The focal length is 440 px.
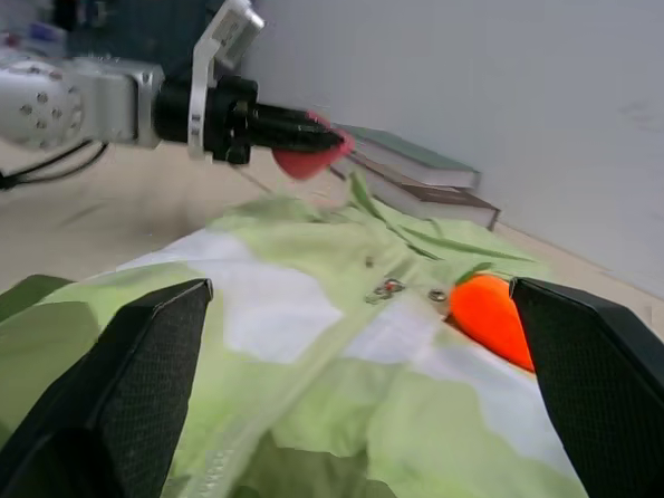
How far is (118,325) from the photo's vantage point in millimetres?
71

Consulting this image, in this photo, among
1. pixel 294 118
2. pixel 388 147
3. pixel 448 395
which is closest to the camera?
pixel 448 395

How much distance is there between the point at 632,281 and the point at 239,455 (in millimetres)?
639

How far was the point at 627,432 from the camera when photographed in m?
0.065

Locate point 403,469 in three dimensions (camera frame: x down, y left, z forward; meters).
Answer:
(0.088, -0.029, 0.175)

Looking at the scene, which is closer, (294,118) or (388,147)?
(294,118)

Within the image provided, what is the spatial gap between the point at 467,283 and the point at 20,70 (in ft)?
1.085

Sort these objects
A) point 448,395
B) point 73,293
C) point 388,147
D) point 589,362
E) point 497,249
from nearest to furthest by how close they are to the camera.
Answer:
point 589,362 → point 73,293 → point 448,395 → point 497,249 → point 388,147

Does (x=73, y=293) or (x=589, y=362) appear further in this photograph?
(x=73, y=293)

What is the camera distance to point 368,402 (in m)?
0.209

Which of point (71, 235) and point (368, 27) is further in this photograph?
point (368, 27)

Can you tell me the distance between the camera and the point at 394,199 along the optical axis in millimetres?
589

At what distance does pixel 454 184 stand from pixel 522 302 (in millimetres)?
652

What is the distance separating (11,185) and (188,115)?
0.603 ft

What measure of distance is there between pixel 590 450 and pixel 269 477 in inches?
4.79

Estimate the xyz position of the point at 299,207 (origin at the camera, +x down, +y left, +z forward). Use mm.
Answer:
(-38, 29, 398)

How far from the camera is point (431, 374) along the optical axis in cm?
24.3

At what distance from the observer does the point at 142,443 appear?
66 mm

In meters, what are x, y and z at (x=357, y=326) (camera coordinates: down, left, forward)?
(0.050, -0.016, 0.282)

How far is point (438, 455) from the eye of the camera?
189 millimetres

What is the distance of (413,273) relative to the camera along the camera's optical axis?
15.66 inches

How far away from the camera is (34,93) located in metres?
0.262

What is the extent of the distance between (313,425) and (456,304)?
0.591ft
